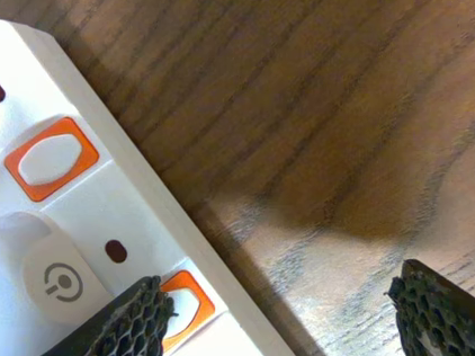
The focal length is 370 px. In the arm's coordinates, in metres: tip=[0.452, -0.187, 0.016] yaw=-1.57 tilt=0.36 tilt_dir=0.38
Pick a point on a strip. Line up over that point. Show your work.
Strip: pixel (10, 248)
Where the gripper would land: (277, 265)
Error right in the picture ≈ -0.052 m
Error up in the picture ≈ 0.019 m
Picture right, in the arm's axes = (cos(yaw), sin(yaw)) = (cos(-1.57), sin(-1.57)) = (0.001, -1.000)
Picture up, in the arm's axes = (-sin(yaw), cos(yaw)) = (1.000, 0.001)
Move = error right × picture right + error up × picture up = -0.052 × (0.001, -1.000) + 0.019 × (1.000, 0.001) = (0.019, 0.052) m
New position = tip + move = (0.452, -0.187) + (0.019, 0.052) = (0.471, -0.135) m
Distance to move = √(0.019² + 0.052²) = 0.055 m
Lined up already (within 0.02 m)? 0.055 ≥ 0.02, so no
